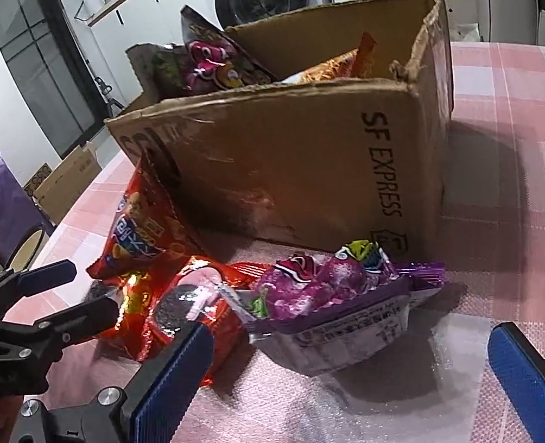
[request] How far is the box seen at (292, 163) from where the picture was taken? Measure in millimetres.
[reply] Roughly 173 millimetres.
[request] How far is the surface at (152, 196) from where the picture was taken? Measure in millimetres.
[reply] Roughly 242 millimetres.
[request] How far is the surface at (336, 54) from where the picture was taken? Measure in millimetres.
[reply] Roughly 301 millimetres.
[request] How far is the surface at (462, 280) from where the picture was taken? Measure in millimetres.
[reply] Roughly 175 millimetres.
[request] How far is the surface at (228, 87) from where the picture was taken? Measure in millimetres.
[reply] Roughly 210 millimetres.
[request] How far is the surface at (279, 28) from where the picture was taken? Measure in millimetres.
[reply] Roughly 308 millimetres.
